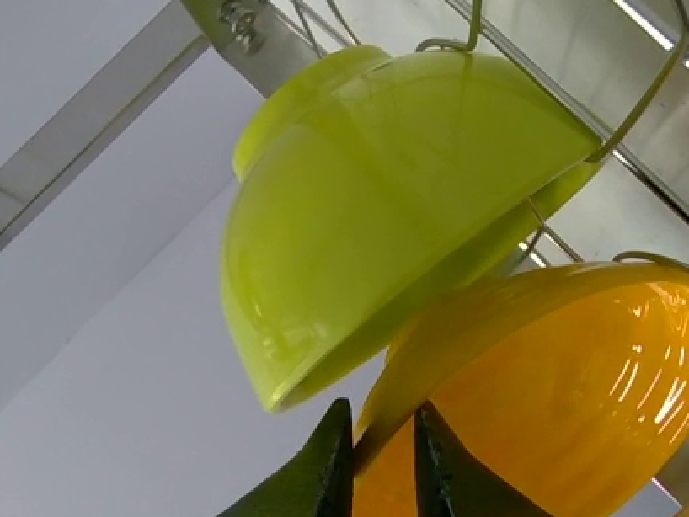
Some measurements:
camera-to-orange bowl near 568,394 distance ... 19.6 cm
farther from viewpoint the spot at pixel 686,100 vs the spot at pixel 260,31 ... The spot at pixel 260,31
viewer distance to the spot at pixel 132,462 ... 72.2 cm
